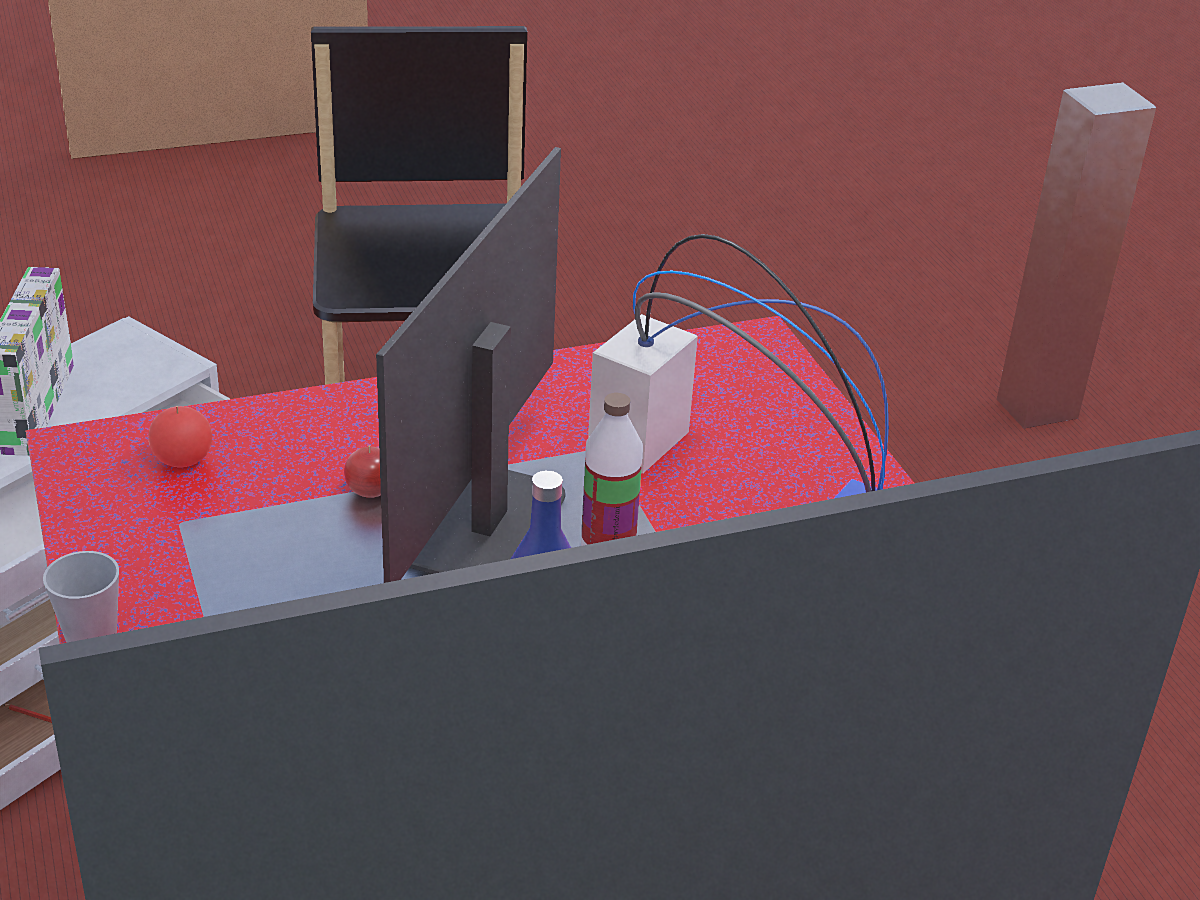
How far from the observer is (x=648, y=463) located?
228.2cm

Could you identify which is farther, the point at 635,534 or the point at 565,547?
the point at 635,534

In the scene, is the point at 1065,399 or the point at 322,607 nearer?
the point at 322,607

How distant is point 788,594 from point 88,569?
33.17 inches

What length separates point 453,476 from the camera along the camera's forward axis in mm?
2043

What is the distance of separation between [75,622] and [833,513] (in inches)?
34.73

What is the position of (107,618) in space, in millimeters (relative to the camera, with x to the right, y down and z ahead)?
(-545, 187, 1948)

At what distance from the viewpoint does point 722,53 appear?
18.110 ft

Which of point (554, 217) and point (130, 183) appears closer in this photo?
point (554, 217)

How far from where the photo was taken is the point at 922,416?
393.4 centimetres

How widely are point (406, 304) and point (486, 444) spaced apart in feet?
4.34

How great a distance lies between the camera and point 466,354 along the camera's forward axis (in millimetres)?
1987

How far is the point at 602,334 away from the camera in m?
4.15

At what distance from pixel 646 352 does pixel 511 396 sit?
184 mm

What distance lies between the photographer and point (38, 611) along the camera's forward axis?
3113 mm

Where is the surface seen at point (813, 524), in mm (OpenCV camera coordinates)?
(187, 65, 1541)

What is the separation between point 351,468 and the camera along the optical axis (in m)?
2.18

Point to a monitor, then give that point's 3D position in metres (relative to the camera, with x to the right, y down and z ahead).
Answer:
(469, 392), at (-0.150, -0.066, 2.027)
